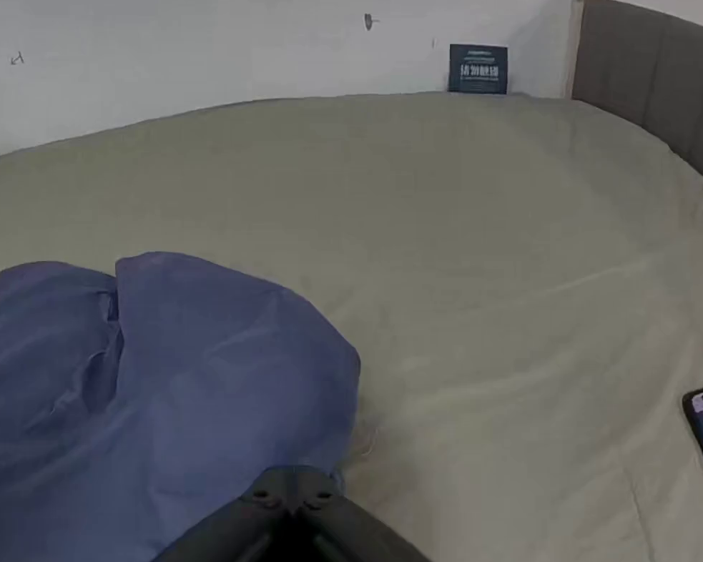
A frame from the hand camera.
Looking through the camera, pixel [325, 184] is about 565 millimeters away.
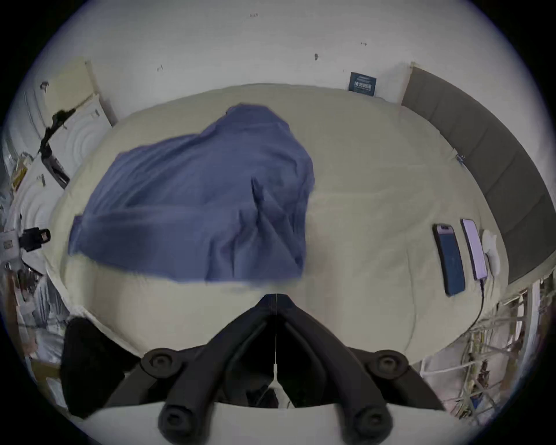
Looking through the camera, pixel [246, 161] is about 296 millimeters away.
